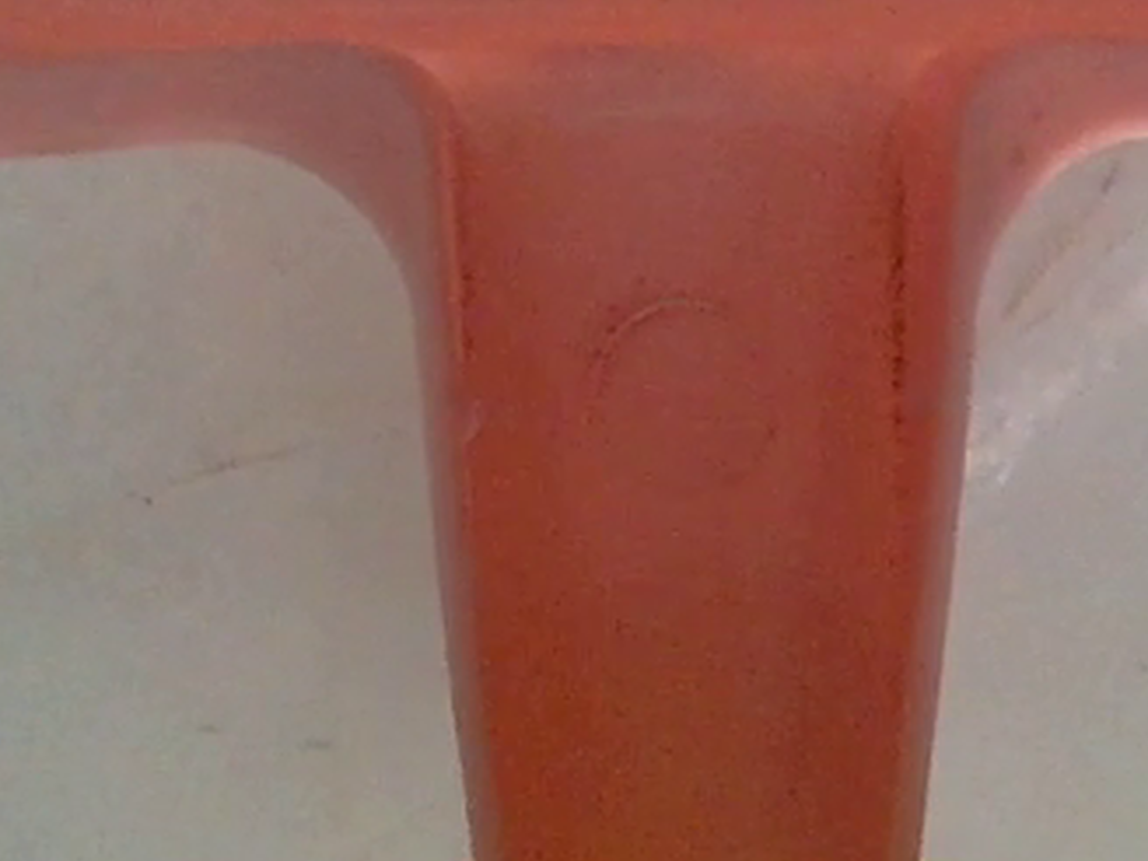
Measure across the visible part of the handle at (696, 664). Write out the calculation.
Actual size ~ 2.4 cm
Opposite edges: (456, 664), (936, 664)
Apparent size = 936 - 456 = 480 px
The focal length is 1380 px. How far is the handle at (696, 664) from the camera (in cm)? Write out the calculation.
Distance = focal length * actual size / apparent size = 1380 * 2.4 / 480 = 6.9 cm
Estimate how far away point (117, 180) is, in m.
0.099
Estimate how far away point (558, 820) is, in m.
0.071
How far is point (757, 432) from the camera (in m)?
0.068
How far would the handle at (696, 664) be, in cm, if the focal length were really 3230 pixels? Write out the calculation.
Distance = focal length * actual size / apparent size = 3230 * 2.4 / 480 = 16.1 cm
